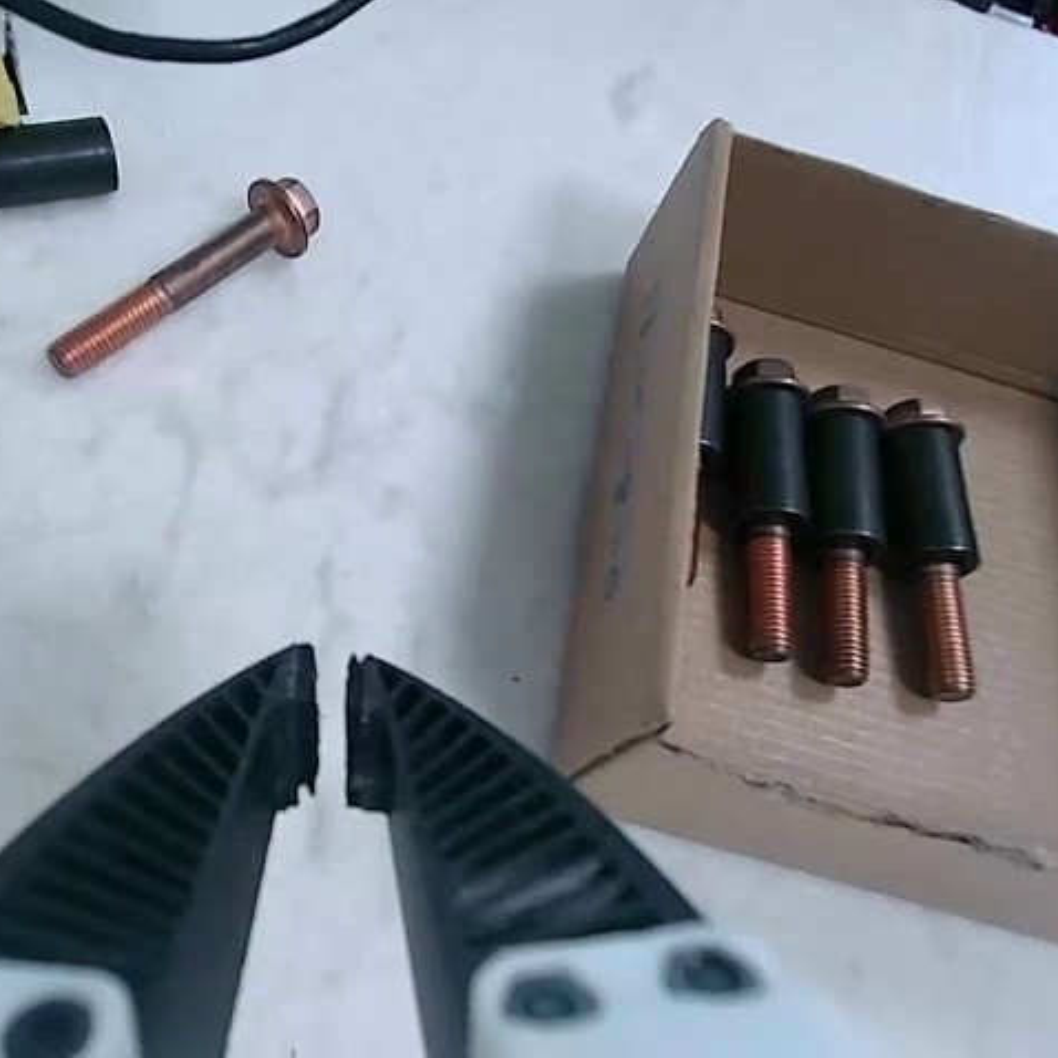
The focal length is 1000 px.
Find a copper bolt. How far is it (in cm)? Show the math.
Position in the image: (282, 218)
Edge pixels: (63, 334), (312, 199)
Apparent size = √((312 - 63)² + (334 - 199)²) = 283 px
True size ≈ 7.3 cm
Depth = focal length × true size / apparent size = 1000 × 7.3 / 283 = 25.8 cm
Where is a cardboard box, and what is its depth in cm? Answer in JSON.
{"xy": [888, 288], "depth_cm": 27.0}
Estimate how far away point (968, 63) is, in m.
0.365
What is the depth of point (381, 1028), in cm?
18.8
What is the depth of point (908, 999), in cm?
21.0
